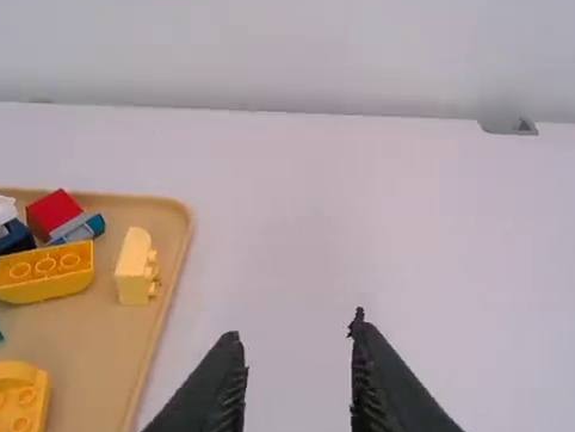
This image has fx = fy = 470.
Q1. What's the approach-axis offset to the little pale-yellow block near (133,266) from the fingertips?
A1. Approximately 18.9 cm.

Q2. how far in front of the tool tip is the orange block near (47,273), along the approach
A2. Close to 19.3 cm.

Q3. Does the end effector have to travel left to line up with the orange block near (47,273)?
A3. yes

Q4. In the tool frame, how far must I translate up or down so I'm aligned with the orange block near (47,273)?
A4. Move the gripper 12.8 cm down.

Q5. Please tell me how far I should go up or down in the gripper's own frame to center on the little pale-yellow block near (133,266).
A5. The gripper should go 11.8 cm down.

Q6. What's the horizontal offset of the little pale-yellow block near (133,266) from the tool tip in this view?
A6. Something like 11.2 cm left.

